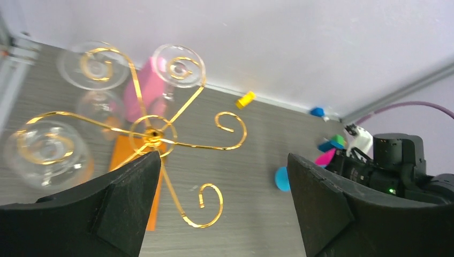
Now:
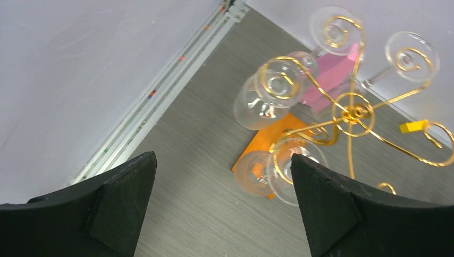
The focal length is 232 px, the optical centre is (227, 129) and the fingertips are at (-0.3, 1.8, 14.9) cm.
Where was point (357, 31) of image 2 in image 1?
[120, 55]
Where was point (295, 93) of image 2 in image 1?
[75, 148]
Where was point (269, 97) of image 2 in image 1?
[40, 169]
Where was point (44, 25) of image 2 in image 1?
out of view
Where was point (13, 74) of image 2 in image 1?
out of view
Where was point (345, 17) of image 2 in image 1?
[96, 49]
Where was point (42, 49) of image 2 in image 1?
out of view
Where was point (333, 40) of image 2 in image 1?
[98, 76]
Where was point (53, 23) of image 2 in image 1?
out of view
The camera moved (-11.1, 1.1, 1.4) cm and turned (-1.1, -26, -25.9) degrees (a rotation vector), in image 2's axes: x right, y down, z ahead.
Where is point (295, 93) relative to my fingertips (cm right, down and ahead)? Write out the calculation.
In image 1: (75, 148)
Lens distortion: small
Corrected for the turn = (75, 148) rotated by (1.1, 26, 25.9) degrees = (201, 105)
Parallax in x = 201 - 295 = -94 px
Pixels from centre = 201 - 227 = -26 px
Depth = (focal length · move right - pixels from centre · move ahead) / parallax = (232 · (-11.1) - (-26) · 1.4) / (-94) = (-2575.2 - (-36.4)) / (-94) = -2538.8 / (-94) = 27.0 cm
Right of the camera = (x - centre x) · depth / focal length = (295 - 227) · 27.0 / 232 = 7.9 cm
Down from the camera = (y - centre y) · depth / focal length = (93 - 129) · 27.0 / 232 = -4.2 cm
Offset = (right, down, depth) - fingertips = (7.9, -4.2, 27.0) - (-0.3, 1.8, 14.9) = (8.2, -6.0, 12.1) cm
Between the fingers? no
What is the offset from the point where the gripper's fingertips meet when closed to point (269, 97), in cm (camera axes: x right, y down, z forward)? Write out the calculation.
In image 1: (40, 169)
Lens distortion: small
Corrected for the turn = (40, 169) rotated by (1.1, 26, 25.9) degrees = (173, 109)
Parallax in x = 173 - 269 = -96 px
Pixels from centre = 173 - 227 = -54 px
Depth = (focal length · move right - pixels from centre · move ahead) / parallax = (232 · (-11.1) - (-54) · 1.4) / (-96) = (-2575.2 - (-75.6)) / (-96) = -2499.6 / (-96) = 26.0 cm
Right of the camera = (x - centre x) · depth / focal length = (269 - 227) · 26.0 / 232 = 4.7 cm
Down from the camera = (y - centre y) · depth / focal length = (97 - 129) · 26.0 / 232 = -3.6 cm
Offset = (right, down, depth) - fingertips = (4.7, -3.6, 26.0) - (-0.3, 1.8, 14.9) = (5.0, -5.4, 11.1) cm
Between the fingers? no
